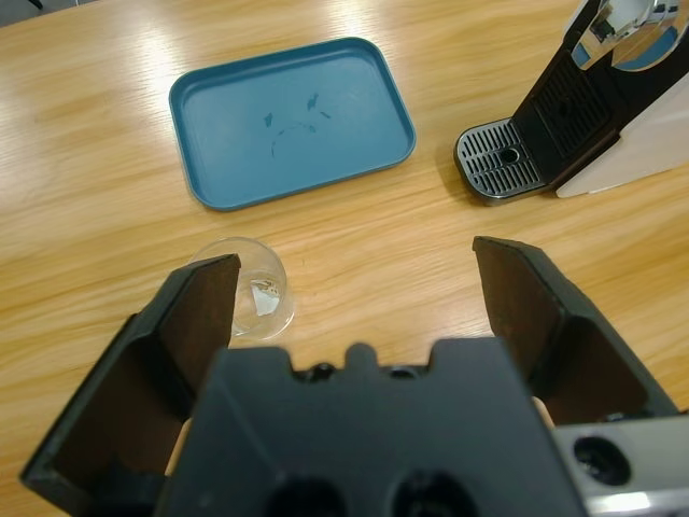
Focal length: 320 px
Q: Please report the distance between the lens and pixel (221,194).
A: approximately 32.2 centimeters
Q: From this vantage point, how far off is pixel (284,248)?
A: approximately 31.4 centimeters
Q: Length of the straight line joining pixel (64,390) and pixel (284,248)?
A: approximately 22.6 centimeters
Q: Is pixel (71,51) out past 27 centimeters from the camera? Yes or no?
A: yes
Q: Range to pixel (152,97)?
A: approximately 34.7 centimeters
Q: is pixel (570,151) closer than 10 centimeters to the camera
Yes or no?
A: no
